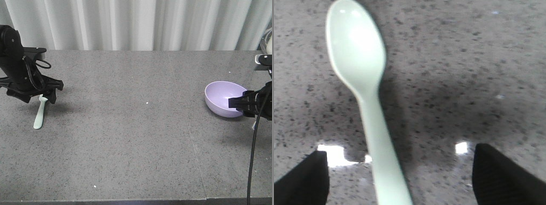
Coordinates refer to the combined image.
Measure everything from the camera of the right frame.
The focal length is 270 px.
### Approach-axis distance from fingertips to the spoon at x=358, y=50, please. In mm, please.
roughly 64 mm

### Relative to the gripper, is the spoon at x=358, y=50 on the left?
yep

